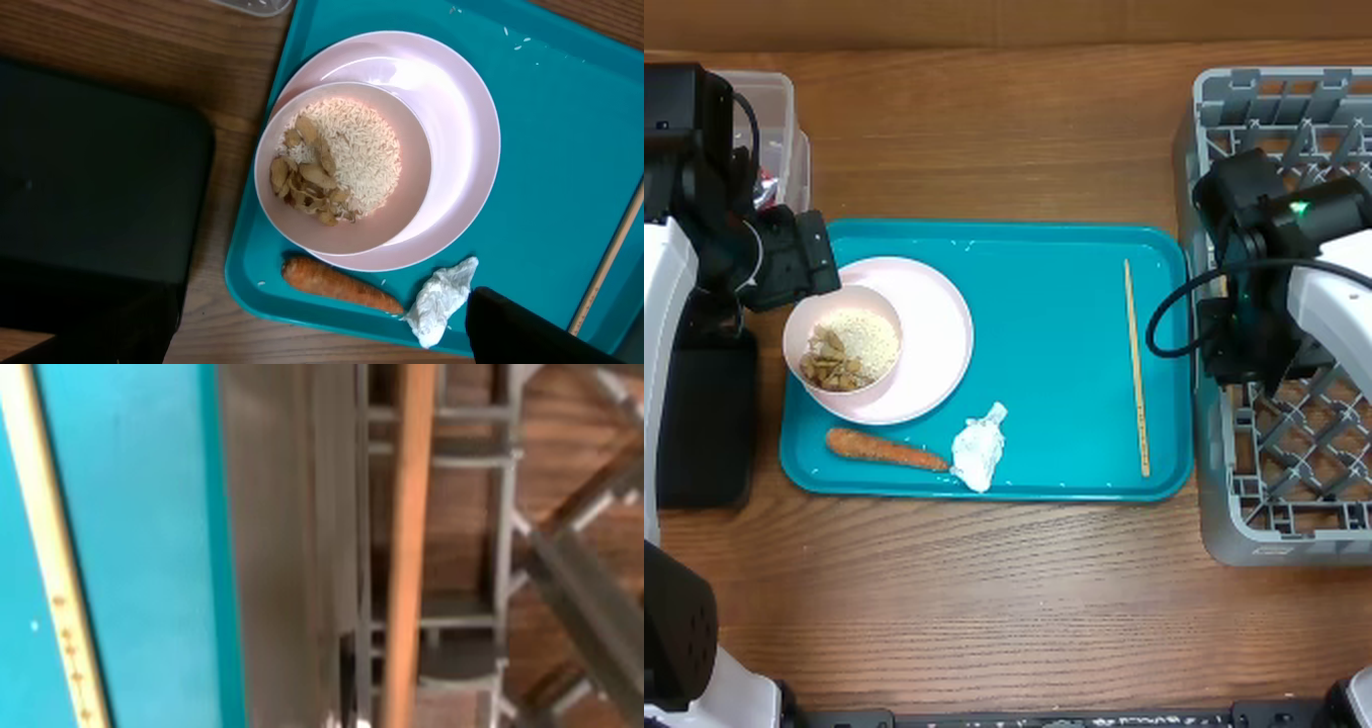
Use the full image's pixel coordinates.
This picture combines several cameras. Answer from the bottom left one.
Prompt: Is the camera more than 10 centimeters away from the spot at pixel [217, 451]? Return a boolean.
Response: true

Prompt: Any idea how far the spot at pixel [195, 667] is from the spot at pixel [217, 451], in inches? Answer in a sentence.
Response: The distance separating the spot at pixel [195, 667] and the spot at pixel [217, 451] is roughly 2.4 inches.

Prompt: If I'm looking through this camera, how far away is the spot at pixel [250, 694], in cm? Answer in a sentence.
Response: The spot at pixel [250, 694] sits 9.4 centimeters from the camera.

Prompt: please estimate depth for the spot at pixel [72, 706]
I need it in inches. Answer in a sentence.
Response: The distance between the lens and the spot at pixel [72, 706] is 8.2 inches.

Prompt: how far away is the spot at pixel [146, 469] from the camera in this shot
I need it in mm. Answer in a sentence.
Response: The distance from the camera to the spot at pixel [146, 469] is 185 millimeters.

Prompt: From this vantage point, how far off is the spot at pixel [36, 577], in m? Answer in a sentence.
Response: The estimated depth of the spot at pixel [36, 577] from the camera is 0.196 meters.

